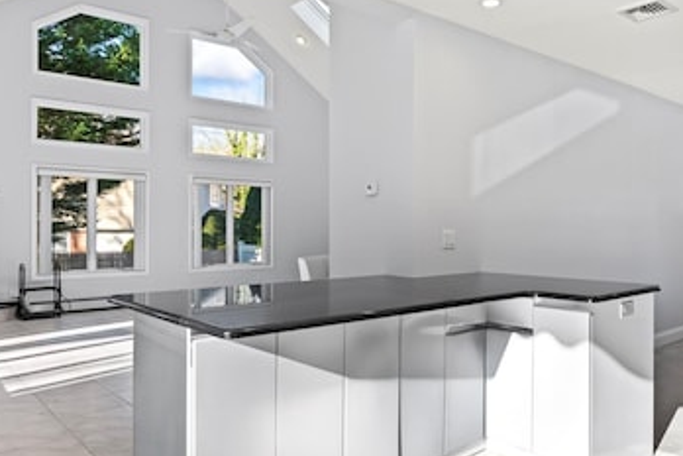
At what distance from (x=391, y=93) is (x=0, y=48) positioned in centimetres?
625

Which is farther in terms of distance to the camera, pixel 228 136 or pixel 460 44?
pixel 228 136

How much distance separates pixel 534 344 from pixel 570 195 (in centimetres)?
220

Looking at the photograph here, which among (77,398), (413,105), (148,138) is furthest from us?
(148,138)

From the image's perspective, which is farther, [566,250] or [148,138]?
[148,138]

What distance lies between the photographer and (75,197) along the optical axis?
28.8ft

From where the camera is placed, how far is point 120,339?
261 inches

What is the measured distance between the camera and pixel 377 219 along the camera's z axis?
4008 mm

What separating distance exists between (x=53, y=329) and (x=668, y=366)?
658 cm

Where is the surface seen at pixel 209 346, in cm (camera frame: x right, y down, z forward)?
(-44, 42, 214)

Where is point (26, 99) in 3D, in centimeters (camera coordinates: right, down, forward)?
(-389, -162, 823)

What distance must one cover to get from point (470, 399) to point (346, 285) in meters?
0.91

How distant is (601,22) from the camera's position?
3.69 m

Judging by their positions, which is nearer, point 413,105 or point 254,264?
point 413,105

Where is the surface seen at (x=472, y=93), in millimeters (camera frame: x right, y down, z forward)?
(938, -954, 4034)

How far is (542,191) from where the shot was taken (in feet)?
14.5

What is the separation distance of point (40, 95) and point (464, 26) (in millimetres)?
6388

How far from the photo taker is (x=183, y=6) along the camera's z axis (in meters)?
9.38

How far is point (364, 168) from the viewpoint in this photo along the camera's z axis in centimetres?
412

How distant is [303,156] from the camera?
10.4 metres

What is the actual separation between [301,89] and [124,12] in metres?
2.84

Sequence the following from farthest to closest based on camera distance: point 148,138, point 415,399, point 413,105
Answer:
point 148,138, point 413,105, point 415,399

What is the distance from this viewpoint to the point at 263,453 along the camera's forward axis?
7.51 ft
